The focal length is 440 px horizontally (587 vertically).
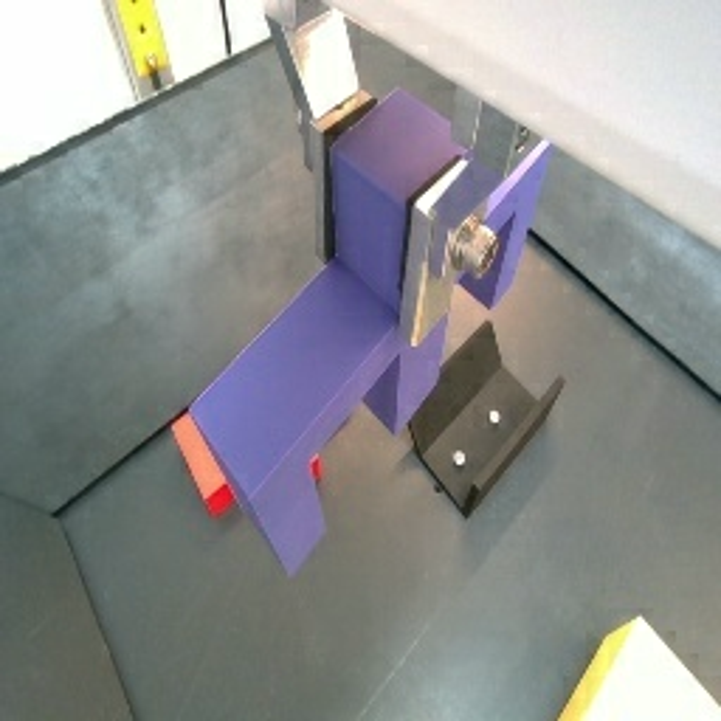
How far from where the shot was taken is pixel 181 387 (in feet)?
1.404

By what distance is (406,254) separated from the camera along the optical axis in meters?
0.148

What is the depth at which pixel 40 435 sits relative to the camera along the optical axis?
0.376 metres

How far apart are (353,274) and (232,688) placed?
277 millimetres

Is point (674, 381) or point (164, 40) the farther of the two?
point (164, 40)

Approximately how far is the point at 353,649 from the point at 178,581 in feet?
0.492

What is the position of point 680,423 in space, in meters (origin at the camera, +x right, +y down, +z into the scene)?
(0.320, 0.044, 0.426)

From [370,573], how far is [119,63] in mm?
855

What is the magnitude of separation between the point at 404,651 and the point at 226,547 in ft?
0.525

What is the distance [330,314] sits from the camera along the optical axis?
0.165m

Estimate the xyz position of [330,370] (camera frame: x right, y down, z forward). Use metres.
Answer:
(-0.007, 0.002, 0.154)

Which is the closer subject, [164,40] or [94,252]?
[94,252]

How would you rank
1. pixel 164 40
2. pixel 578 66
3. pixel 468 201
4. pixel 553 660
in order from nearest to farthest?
1. pixel 578 66
2. pixel 468 201
3. pixel 553 660
4. pixel 164 40

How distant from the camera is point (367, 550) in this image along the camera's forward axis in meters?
0.375

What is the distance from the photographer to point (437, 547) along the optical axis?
376 mm

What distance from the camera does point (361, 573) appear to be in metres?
0.367

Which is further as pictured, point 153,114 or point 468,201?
point 153,114

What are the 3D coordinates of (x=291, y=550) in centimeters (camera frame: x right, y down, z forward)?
(-2.5, 5.8, 18.3)

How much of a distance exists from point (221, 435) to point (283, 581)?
0.818 ft

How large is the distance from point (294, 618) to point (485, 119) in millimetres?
323

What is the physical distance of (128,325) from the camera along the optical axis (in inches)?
15.91

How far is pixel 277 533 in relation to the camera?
0.164m

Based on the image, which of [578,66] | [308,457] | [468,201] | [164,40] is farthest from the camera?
[164,40]
